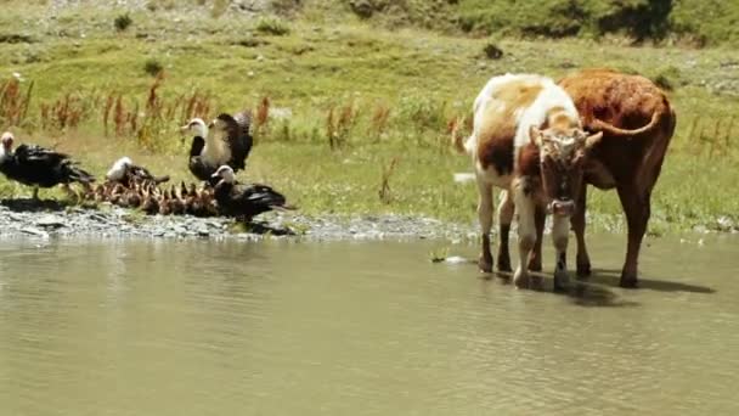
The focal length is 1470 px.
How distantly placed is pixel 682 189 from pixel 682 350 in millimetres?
12247

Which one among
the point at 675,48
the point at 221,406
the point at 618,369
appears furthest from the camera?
the point at 675,48

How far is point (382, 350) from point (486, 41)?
110 ft

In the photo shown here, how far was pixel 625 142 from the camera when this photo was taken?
14.0 metres

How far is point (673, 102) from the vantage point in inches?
1401

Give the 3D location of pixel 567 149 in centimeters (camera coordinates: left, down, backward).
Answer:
(-169, -51, -1262)

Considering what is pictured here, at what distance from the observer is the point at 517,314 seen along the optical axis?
11734 mm

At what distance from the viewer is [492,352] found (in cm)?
992

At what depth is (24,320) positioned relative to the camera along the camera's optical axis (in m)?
10.2

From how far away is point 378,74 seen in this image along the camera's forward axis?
1480 inches

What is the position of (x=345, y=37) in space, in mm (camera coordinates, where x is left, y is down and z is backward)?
(669, -4821, -41594)

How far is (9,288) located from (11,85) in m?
15.7

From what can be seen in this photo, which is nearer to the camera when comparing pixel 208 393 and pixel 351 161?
pixel 208 393

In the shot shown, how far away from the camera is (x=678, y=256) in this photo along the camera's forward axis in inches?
644

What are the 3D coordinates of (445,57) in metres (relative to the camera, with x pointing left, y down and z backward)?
(-2.07, -4.09, -40.16)

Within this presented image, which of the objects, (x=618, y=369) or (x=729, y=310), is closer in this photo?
(x=618, y=369)

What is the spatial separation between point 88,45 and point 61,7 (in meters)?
8.50

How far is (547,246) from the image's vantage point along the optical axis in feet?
55.7

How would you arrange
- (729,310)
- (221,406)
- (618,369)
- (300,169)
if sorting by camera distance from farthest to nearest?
(300,169) → (729,310) → (618,369) → (221,406)

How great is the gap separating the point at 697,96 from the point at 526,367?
95.1ft

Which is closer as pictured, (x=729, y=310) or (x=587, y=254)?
(x=729, y=310)

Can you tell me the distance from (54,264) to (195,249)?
2.00 meters

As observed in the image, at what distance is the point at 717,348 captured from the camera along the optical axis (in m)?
10.4
